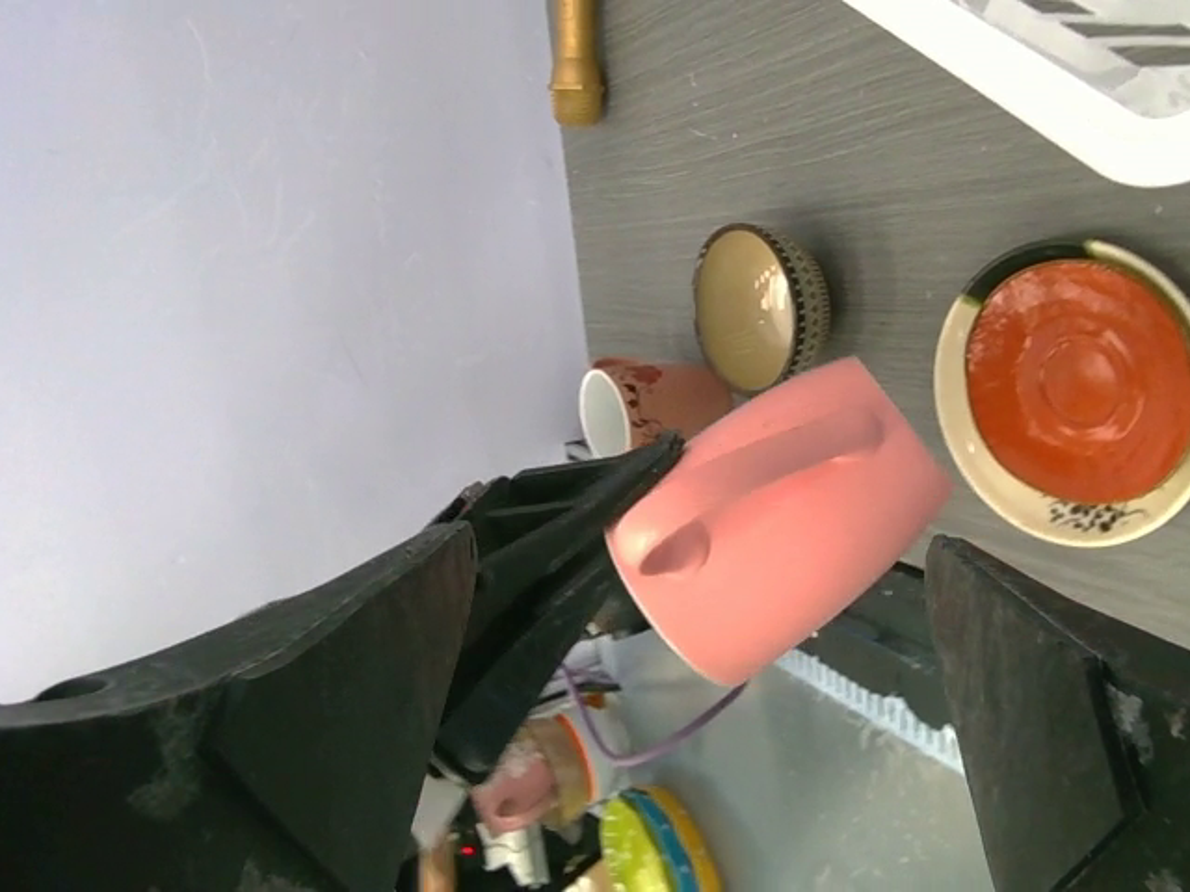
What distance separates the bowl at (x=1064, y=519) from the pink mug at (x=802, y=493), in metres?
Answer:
About 0.220 m, straight-line.
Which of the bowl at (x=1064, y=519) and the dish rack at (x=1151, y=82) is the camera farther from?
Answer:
The bowl is further away.
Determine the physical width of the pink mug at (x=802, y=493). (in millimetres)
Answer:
Roughly 103 mm.
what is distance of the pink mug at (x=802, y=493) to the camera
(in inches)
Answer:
Approximately 9.8 in.
